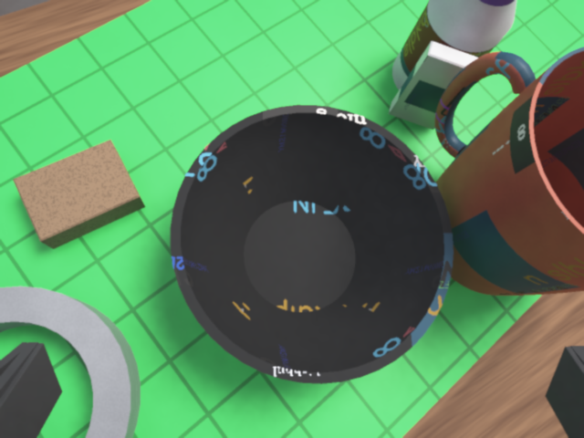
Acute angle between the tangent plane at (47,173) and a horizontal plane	0°
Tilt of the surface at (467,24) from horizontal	63°
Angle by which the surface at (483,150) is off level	88°
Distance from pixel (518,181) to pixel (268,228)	13.0 cm
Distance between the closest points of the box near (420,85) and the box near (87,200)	16.0 cm
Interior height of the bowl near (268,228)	5.0 cm
